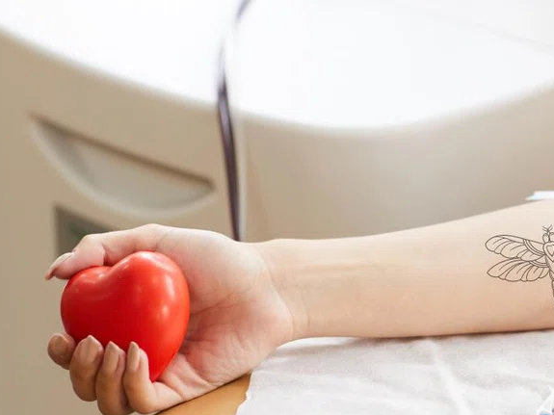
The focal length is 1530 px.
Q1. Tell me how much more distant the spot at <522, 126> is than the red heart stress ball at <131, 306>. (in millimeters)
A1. 268

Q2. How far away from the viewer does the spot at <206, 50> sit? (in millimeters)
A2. 995

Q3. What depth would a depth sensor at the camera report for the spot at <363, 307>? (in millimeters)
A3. 793

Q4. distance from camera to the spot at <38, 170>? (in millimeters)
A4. 1006

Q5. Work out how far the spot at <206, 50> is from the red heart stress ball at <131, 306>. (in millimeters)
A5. 324

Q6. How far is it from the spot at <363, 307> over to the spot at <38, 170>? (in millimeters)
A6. 323

